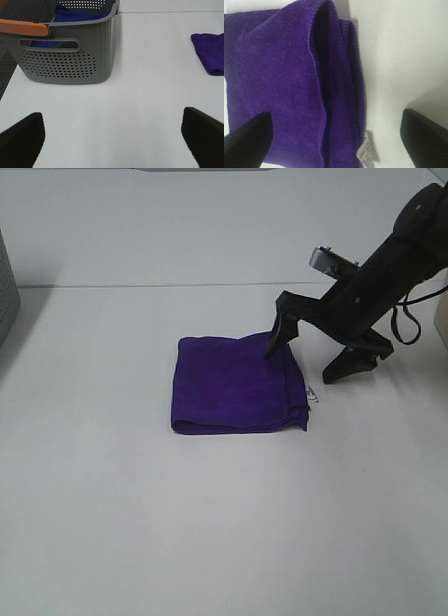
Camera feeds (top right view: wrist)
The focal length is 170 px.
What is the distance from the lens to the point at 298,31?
140 millimetres

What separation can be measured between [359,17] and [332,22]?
20 mm

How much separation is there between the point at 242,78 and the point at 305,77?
0.09 m

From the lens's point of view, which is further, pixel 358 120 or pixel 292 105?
pixel 292 105

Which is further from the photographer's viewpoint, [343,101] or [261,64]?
[261,64]

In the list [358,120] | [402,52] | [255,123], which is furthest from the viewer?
[358,120]

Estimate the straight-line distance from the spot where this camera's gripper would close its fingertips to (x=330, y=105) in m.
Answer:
0.02

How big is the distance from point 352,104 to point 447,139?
0.07 metres

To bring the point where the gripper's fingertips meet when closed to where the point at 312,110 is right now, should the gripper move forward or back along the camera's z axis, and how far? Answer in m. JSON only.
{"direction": "forward", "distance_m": 0.033}

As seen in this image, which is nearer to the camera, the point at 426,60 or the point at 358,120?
the point at 426,60

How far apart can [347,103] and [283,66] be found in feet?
0.22

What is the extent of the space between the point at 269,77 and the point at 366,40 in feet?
0.33

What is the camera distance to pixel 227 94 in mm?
215

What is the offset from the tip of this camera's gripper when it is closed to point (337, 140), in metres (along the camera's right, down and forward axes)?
(0.001, 0.021, 0.027)

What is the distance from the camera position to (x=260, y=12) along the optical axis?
0.16 meters

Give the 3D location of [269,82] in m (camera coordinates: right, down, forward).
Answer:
(-0.065, 0.005, 0.172)

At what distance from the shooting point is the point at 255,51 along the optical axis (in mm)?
168

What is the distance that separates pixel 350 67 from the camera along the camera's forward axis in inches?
5.21

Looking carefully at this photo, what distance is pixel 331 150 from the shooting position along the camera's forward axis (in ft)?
0.50

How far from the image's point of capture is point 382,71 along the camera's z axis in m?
0.13

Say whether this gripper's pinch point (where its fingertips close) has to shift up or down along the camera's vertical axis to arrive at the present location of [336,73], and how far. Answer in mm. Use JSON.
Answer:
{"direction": "up", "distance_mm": 34}

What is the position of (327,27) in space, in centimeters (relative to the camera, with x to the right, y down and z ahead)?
(-0.6, -3.8, 13.0)

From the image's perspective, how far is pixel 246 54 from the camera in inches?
6.87

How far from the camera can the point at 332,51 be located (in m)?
0.13

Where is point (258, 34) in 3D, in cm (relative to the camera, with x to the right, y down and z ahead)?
(-7.0, -3.9, 15.8)

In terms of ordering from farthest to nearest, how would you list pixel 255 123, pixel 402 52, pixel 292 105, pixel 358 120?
pixel 292 105 → pixel 358 120 → pixel 402 52 → pixel 255 123

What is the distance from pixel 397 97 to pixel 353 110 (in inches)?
1.34
